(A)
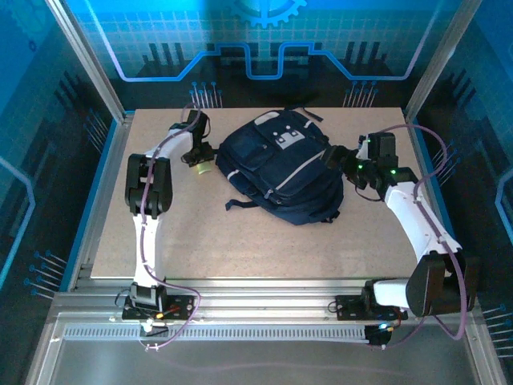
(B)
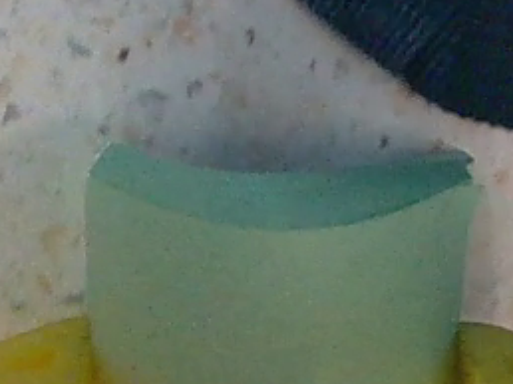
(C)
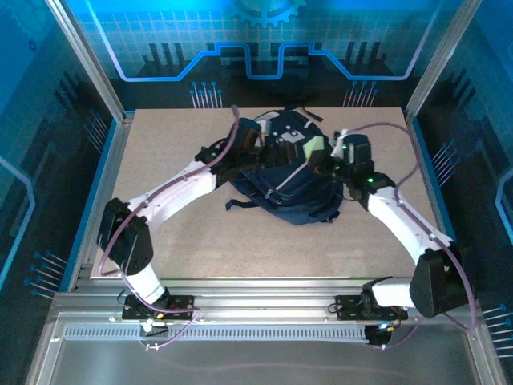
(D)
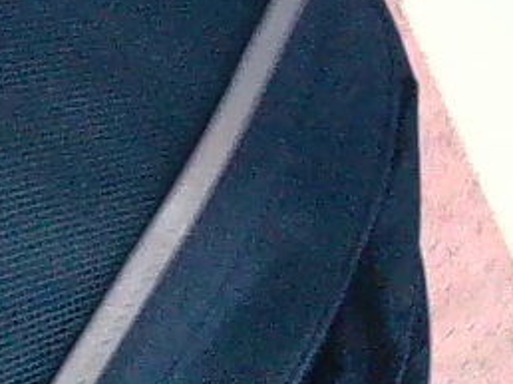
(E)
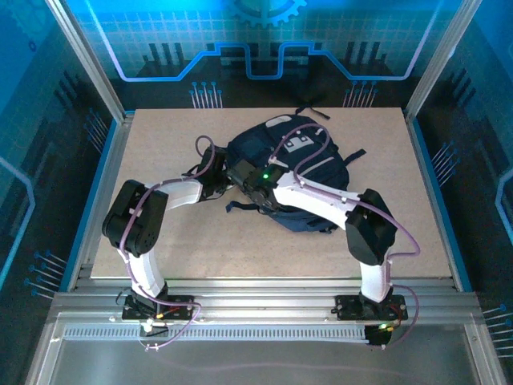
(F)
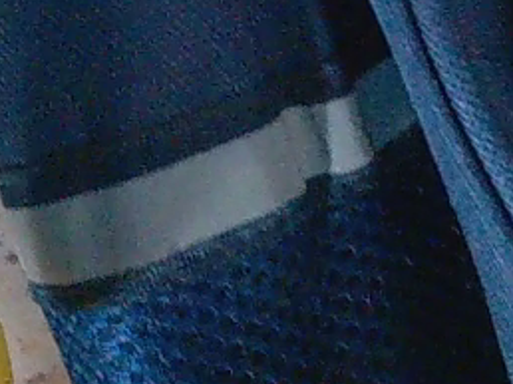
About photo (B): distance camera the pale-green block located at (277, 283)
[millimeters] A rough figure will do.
The camera is 79 millimetres from the pale-green block located at (277, 283).
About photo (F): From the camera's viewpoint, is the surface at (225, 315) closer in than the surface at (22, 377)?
yes
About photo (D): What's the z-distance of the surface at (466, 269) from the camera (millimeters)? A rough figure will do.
Estimated at 455 millimetres.
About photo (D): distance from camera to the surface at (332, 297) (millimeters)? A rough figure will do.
About 259 millimetres.
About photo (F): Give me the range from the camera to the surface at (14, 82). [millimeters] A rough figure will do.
It's about 95 millimetres away.
